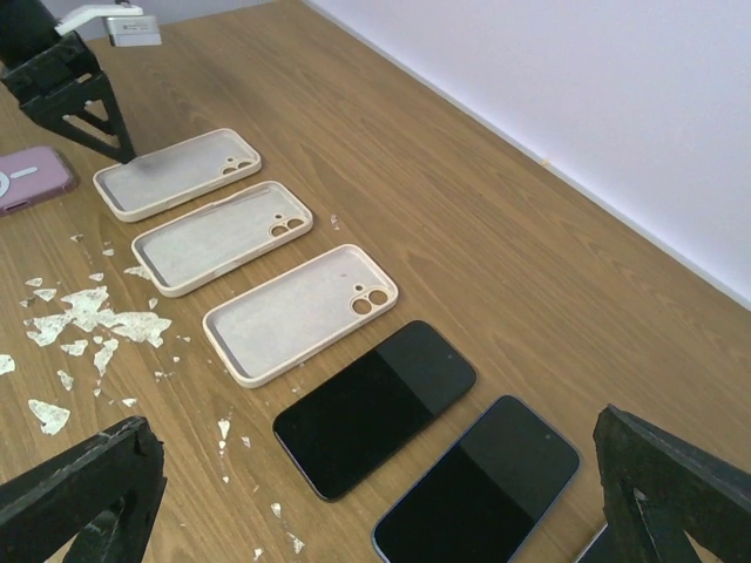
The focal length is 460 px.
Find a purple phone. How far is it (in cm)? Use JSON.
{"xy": [35, 175], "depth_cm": 43.3}
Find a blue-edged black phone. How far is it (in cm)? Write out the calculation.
Location: (356, 419)
Opposite edges: (297, 465), (455, 349)
Apparent span = sqrt((455 - 297)^2 + (465 - 349)^2) = 196 px
Physical span: about 14.6 cm
Distance = focal length * physical span / apparent span = 460 * 14.6 / 196 = 34.3 cm
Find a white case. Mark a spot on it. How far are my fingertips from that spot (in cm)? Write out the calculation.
Where the fingertips would meet: at (379, 441), depth: about 9.6 cm
White case: at (279, 323), depth: about 36.8 cm
Forward = object depth - fingertip depth = 36.8 - 9.6 = 27.2 cm
Right of the fingertips: about -7.8 cm
Down from the fingertips: about -0.1 cm
Distance = sqrt(forward^2 + right^2 + down^2) = sqrt(27.2^2 + (-7.8)^2 + (-0.1)^2) = 28.3 cm
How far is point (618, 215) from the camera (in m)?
0.523
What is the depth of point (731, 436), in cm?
35.1
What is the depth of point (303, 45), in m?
0.659
